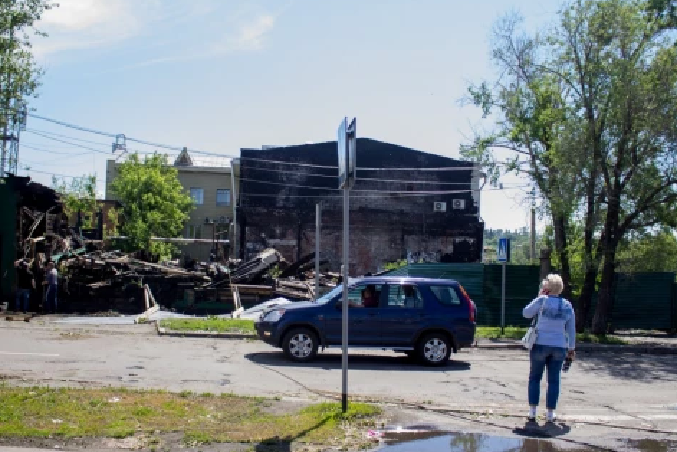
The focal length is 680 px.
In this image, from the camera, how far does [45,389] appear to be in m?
8.38

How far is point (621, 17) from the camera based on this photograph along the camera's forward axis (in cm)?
1888

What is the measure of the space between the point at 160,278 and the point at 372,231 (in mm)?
24614

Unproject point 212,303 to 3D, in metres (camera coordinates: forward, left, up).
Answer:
(23.36, 4.33, -2.64)

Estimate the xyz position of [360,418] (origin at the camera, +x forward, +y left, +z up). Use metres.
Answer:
(7.59, -0.24, -2.15)

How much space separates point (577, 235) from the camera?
20.6m

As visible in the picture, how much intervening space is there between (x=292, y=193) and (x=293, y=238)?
3.43m

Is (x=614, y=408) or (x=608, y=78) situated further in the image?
(x=608, y=78)

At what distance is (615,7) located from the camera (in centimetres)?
1896

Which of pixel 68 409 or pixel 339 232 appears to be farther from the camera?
pixel 339 232

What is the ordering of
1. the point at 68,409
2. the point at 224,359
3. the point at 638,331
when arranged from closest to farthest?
the point at 68,409 → the point at 224,359 → the point at 638,331

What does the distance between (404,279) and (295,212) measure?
33802mm

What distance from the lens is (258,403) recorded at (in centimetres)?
821

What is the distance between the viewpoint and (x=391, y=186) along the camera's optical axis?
4803cm

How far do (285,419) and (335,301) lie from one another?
5612 mm

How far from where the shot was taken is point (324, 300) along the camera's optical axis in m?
13.0

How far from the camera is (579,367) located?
14069 millimetres

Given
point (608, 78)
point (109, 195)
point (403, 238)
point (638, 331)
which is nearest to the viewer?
point (608, 78)

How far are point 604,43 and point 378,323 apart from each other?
38.2 ft

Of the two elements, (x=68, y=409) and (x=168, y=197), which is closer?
(x=68, y=409)

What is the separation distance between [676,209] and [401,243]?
28606mm

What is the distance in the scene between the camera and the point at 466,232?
48.1 m

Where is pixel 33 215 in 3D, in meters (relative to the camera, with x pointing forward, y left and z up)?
(24.32, 10.81, 0.38)
